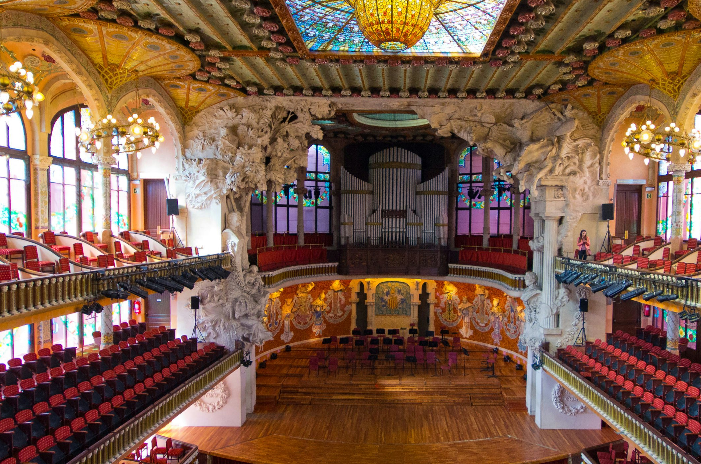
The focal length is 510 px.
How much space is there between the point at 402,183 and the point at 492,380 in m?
10.6

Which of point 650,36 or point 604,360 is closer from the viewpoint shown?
point 650,36

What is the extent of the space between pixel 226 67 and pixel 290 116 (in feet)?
15.2

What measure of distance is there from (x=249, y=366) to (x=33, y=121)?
35.1 feet

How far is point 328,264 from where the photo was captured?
79.8ft

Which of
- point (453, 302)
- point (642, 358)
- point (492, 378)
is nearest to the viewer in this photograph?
point (642, 358)

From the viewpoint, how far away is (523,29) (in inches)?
446

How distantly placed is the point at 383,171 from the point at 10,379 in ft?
58.3

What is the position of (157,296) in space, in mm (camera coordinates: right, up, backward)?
(-7915, -2719, -21815)

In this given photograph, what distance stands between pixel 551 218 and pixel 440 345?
30.7 feet

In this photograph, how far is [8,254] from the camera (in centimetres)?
1186

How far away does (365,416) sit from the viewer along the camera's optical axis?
1753 cm

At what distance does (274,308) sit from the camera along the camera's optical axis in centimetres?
2349

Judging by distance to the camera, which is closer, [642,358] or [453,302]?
[642,358]

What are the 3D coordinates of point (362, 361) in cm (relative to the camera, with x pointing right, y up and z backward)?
(65, -588, -2280)

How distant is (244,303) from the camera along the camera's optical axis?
18449 millimetres

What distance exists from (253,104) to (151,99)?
3.38 m

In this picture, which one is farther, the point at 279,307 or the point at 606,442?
the point at 279,307

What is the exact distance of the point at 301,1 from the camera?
10.9m

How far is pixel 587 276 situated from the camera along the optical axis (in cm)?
1441

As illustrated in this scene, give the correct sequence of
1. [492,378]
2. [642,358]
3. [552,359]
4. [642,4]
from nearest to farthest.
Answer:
[642,4]
[642,358]
[552,359]
[492,378]

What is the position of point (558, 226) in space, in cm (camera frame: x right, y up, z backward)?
(749, 20, -1742)

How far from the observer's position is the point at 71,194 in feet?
62.8
